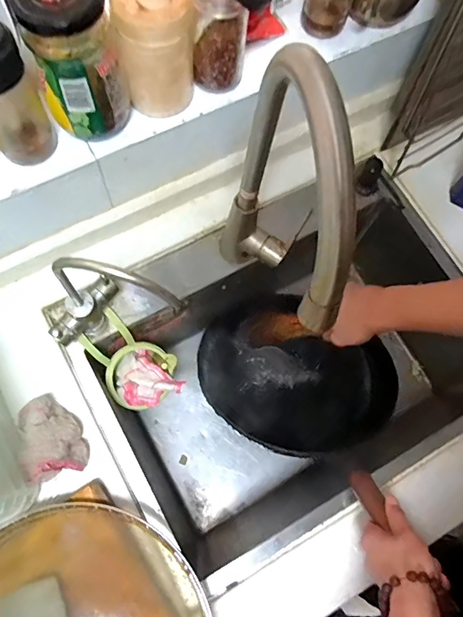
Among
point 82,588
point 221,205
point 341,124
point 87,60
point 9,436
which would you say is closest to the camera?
point 341,124

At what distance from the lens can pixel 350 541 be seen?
0.564 meters

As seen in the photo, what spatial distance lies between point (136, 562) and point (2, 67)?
0.544m

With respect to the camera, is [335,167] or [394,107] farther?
[394,107]

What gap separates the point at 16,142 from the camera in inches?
19.15

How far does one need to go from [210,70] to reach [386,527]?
0.584 m

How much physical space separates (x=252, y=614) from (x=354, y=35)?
30.28 inches

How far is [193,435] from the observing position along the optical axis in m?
0.802

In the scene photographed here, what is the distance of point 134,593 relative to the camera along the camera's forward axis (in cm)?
48.7

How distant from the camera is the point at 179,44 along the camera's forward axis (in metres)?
0.467

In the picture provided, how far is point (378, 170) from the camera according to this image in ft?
2.278

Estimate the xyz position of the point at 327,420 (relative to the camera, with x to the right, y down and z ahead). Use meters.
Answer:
(0.162, 0.190, 0.740)

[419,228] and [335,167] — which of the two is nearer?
[335,167]

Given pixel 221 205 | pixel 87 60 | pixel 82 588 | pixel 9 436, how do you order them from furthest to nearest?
pixel 221 205, pixel 9 436, pixel 82 588, pixel 87 60

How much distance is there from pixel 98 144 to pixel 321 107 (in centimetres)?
34.4

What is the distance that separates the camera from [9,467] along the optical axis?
1.602 ft

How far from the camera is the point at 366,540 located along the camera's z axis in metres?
0.516

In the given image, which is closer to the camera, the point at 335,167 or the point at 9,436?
the point at 335,167

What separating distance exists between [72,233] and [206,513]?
1.710 ft

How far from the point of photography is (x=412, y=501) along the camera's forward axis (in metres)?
0.591

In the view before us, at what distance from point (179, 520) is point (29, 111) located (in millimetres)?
642

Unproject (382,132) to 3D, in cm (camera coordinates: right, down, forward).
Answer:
(26.5, -30.7, 79.0)

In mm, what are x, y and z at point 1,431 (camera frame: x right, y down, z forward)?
(-282, 151, 525)
